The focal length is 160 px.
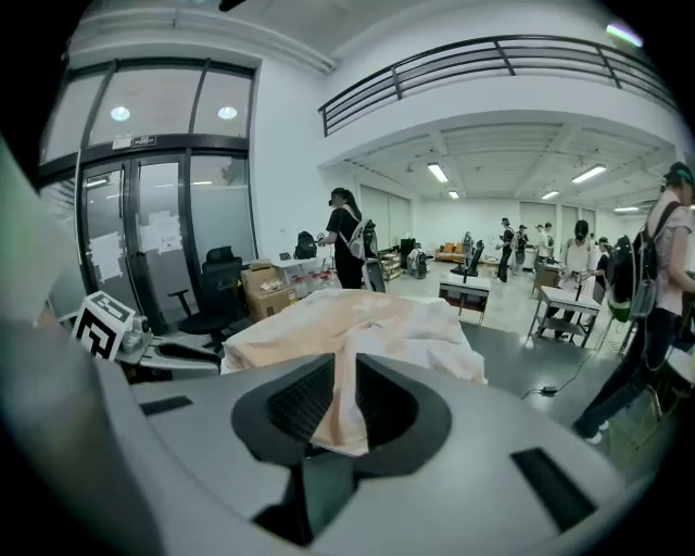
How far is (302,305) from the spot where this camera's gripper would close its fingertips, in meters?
0.65

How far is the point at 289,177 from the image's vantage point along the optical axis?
2380 millimetres

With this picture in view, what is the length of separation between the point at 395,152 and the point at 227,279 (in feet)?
11.36

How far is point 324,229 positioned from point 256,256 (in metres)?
1.31

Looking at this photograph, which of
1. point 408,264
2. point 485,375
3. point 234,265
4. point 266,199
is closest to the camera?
point 485,375

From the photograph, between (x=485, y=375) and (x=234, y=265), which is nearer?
(x=485, y=375)

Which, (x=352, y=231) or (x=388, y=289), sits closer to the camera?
(x=352, y=231)

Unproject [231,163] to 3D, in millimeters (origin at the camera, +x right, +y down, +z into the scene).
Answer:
(-1763, -1686, 1919)

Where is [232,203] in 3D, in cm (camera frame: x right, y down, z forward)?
(-172.6, -105.8, 207.7)

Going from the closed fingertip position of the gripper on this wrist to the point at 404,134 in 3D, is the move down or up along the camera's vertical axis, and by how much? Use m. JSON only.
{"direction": "up", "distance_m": 1.900}

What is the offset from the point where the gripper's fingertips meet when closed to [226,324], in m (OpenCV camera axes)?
(-1.005, 0.372, 1.055)

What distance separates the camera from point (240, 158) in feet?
6.52

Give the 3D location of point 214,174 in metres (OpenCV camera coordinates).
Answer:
(-1.931, -1.446, 1.778)

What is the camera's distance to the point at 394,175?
13.246 feet

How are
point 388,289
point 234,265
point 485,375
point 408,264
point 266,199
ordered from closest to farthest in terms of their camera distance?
1. point 485,375
2. point 234,265
3. point 266,199
4. point 388,289
5. point 408,264

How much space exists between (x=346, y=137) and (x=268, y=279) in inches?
96.06

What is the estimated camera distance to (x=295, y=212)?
2577 millimetres

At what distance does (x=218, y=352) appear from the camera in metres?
1.25

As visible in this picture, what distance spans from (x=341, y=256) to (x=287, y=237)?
1288mm

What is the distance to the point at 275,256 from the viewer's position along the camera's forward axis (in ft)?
7.93

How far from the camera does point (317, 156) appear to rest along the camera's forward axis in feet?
8.64

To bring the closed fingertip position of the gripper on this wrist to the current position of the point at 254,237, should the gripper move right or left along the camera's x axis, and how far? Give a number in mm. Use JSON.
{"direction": "left", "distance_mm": 1462}

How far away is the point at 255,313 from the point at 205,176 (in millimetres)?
2080

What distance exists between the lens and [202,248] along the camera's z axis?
1863 millimetres

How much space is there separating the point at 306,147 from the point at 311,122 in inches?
23.27

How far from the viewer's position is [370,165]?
3.39 metres

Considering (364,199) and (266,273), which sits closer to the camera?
(266,273)
